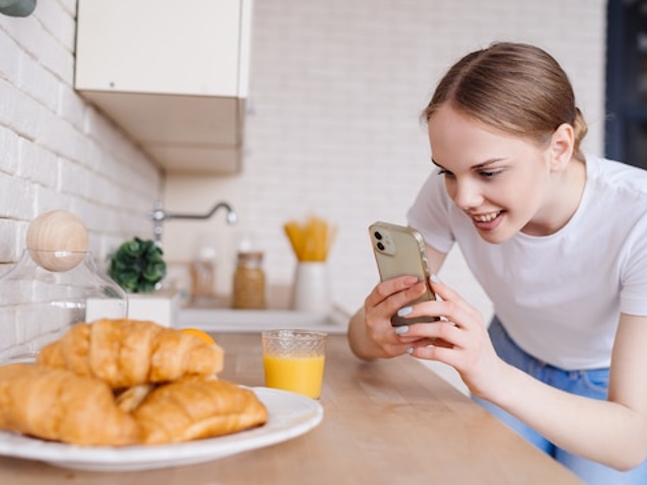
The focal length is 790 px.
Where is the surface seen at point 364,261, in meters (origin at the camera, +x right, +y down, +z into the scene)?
(0.20, 0.09, 3.86)

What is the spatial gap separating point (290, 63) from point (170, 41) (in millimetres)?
2375

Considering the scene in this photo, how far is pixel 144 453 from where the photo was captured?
2.15 ft

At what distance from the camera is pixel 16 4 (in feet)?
3.02

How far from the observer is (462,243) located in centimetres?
166

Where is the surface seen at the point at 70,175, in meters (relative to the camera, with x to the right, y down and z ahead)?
(-0.49, -0.13, 1.50)

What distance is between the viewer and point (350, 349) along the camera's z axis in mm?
1692

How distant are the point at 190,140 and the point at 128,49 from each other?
862 millimetres

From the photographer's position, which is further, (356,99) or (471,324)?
(356,99)

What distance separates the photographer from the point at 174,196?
11.7 ft

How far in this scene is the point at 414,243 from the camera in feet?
3.68

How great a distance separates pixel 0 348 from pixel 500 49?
0.92m

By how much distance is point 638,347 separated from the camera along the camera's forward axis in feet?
3.80

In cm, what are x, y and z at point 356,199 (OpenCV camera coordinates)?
(16, -21, 386)

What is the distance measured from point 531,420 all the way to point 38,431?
66 cm

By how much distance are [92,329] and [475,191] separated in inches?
28.1

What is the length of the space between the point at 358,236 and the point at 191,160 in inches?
43.6

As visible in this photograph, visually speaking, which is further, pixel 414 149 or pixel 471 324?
pixel 414 149

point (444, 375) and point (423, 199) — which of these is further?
point (444, 375)

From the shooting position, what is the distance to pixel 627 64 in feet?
13.9

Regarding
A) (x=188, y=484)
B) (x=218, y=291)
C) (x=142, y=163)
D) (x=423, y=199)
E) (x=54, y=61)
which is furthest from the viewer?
(x=218, y=291)

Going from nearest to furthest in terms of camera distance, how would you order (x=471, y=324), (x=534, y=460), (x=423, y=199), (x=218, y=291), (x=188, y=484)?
(x=188, y=484), (x=534, y=460), (x=471, y=324), (x=423, y=199), (x=218, y=291)

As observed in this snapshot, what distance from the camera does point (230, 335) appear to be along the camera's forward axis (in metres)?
1.92
